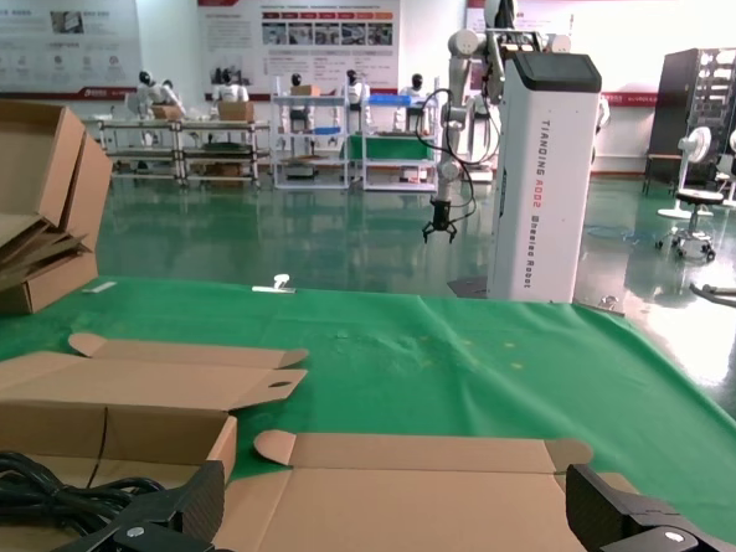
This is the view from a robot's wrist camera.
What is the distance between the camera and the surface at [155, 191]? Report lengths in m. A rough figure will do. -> 5.65 m
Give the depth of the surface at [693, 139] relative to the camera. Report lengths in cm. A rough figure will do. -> 418 cm
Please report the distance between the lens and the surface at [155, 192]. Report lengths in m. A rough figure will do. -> 5.57 m
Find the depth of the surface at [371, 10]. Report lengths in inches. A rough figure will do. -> 220 in
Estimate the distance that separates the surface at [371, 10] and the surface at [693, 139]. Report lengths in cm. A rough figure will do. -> 366 cm
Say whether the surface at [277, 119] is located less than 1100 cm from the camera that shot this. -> yes
